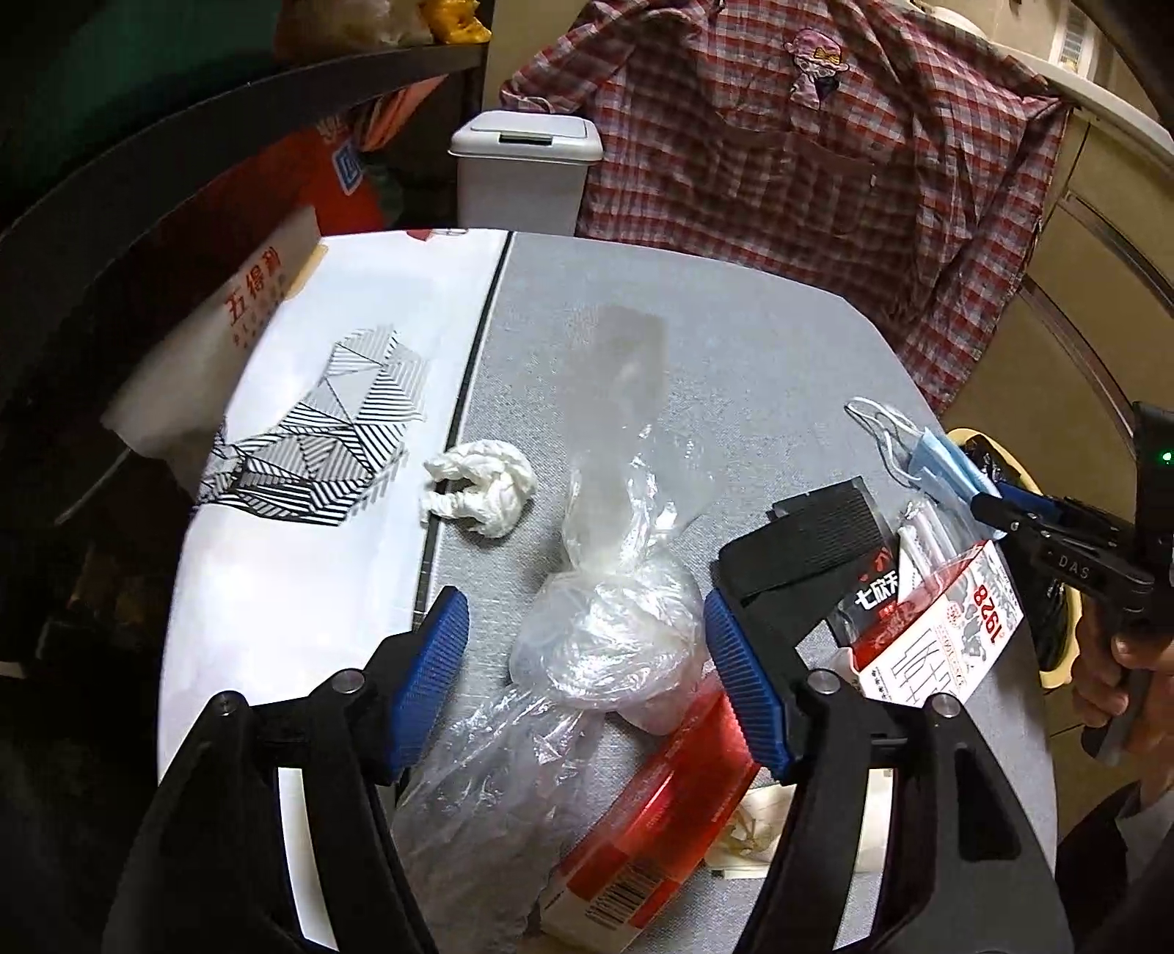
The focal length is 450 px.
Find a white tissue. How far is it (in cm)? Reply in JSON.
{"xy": [499, 472], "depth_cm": 15.9}
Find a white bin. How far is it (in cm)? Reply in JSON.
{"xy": [523, 166], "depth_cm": 45.4}
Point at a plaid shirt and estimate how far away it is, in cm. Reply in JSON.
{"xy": [886, 173], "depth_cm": 45.9}
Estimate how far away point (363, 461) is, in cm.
17.5
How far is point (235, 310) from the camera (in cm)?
19.9
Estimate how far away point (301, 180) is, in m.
0.27
